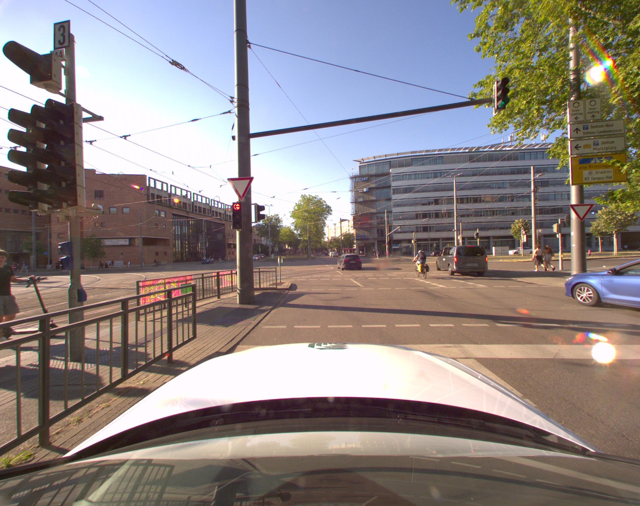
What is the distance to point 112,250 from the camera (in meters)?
52.2

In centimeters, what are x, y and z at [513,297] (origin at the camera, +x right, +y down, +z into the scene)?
(625, 150, 792)

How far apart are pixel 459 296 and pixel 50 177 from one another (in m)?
9.88

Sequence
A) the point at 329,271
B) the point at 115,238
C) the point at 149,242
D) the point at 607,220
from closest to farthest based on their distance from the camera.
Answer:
the point at 329,271 < the point at 607,220 < the point at 115,238 < the point at 149,242

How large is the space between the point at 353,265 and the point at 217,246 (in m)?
65.8

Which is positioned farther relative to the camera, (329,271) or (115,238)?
(115,238)

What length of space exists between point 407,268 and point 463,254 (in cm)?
604

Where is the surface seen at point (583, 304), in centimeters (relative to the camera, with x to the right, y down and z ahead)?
(723, 146, 668)

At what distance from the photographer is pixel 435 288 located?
32.6ft

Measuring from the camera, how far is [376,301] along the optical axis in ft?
24.2

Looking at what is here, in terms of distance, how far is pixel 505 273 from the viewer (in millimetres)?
15388

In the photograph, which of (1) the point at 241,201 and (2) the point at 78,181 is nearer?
(2) the point at 78,181

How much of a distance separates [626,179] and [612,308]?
34.7 ft

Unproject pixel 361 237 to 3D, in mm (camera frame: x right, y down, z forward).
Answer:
(9884, -3843, 64243)

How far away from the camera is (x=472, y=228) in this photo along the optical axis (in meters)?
57.5

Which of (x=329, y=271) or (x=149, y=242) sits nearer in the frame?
(x=329, y=271)

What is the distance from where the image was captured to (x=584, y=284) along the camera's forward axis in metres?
6.61

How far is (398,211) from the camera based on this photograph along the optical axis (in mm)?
59807

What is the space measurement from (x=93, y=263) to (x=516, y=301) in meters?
71.2

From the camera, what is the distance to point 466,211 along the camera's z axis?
57.7 m

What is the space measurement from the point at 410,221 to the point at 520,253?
23664 mm

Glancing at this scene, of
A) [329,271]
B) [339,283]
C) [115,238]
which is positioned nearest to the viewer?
[339,283]

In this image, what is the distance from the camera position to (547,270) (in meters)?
15.5
